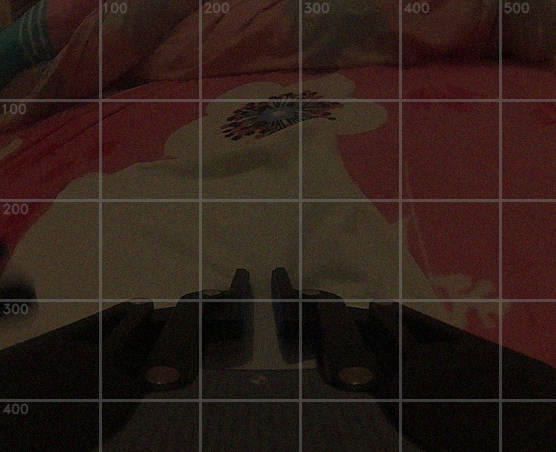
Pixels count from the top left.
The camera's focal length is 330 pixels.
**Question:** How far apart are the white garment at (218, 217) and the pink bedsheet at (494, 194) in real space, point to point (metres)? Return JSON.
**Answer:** {"answer_m": 0.186}

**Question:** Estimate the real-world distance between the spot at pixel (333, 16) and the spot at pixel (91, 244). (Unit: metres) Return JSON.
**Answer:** {"answer_m": 0.434}

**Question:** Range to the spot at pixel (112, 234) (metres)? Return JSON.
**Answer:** {"answer_m": 0.176}

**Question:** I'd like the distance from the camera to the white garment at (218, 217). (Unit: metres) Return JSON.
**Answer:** {"answer_m": 0.172}

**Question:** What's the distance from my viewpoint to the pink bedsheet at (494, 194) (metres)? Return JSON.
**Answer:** {"answer_m": 0.193}

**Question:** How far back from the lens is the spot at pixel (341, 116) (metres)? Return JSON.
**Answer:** {"answer_m": 0.326}

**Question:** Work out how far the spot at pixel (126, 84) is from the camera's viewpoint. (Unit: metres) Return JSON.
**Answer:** {"answer_m": 0.596}

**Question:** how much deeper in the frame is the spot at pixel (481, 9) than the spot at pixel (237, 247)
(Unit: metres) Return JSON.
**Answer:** {"answer_m": 0.196}

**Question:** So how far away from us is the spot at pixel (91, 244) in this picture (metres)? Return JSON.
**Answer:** {"answer_m": 0.172}

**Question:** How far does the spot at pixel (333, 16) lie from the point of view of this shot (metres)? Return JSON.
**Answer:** {"answer_m": 0.400}

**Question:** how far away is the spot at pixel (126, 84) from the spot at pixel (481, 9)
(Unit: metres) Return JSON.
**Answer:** {"answer_m": 0.693}

